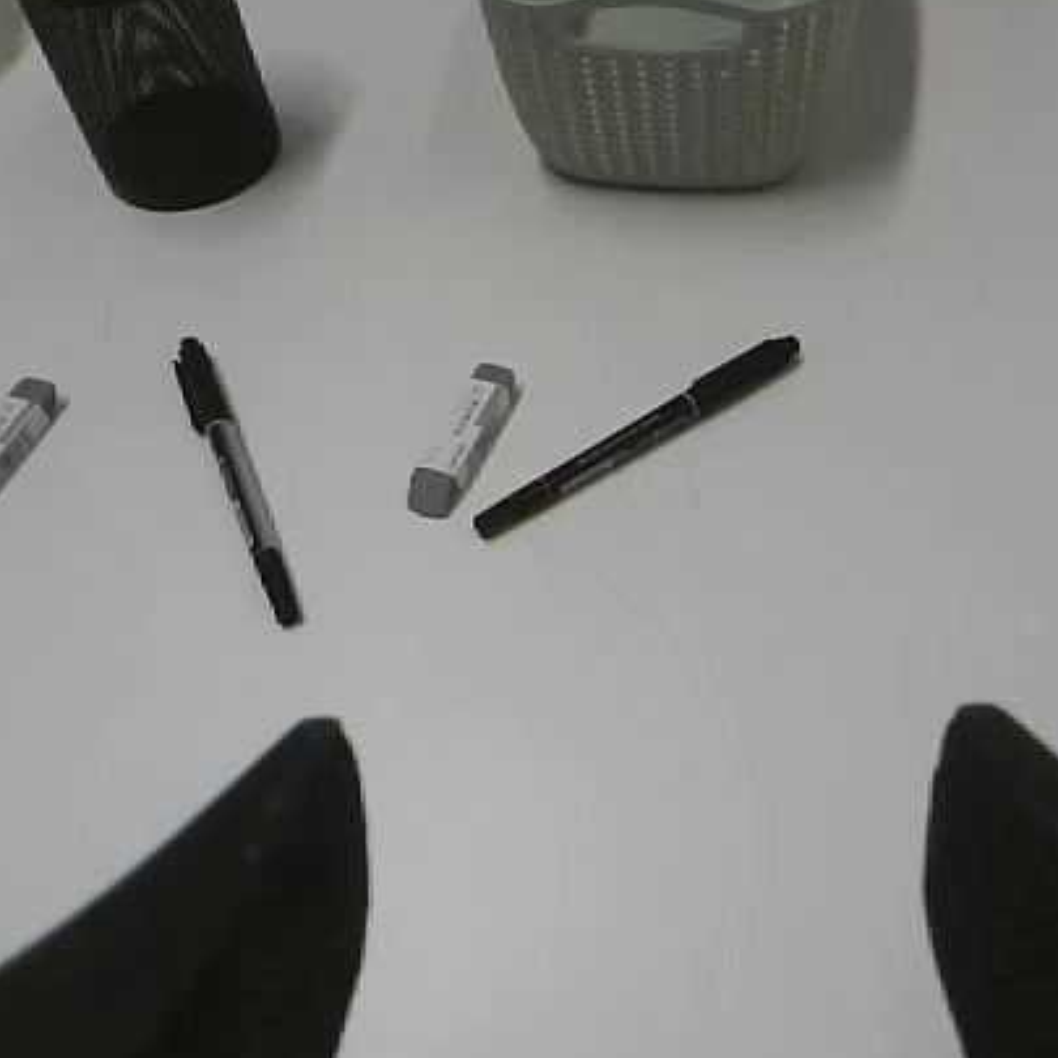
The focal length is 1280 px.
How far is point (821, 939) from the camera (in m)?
0.347
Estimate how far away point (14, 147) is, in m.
0.572
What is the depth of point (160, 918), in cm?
8.4
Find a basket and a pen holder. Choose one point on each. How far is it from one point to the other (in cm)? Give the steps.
Basket: at (654, 77), depth ≈ 47.4 cm
Pen holder: at (144, 43), depth ≈ 49.4 cm
Difference in the image plane ≈ 19.5 cm
Depth difference = 49.4 - 47.4 = 2.0 cm
Total distance = √(difference in the image plane² + depth difference²) = √(19.5² + 2.0²) = 19.6 cm
